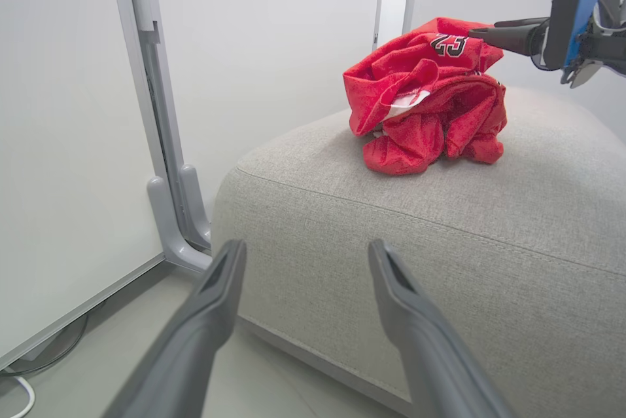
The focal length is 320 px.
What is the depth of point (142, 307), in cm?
63.9
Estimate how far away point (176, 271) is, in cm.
73.6
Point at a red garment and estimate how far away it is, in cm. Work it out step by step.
Position in the image: (435, 61)
Opposite edges: (418, 28), (434, 160)
Apparent size = √((434 - 418)² + (160 - 28)²) = 133 px
Real size ≈ 14.2 cm
Depth = focal length · real size / apparent size = 320 · 14.2 / 133 = 34.2 cm
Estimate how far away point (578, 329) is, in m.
0.24
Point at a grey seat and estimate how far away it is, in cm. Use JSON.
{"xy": [548, 243], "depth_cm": 26.3}
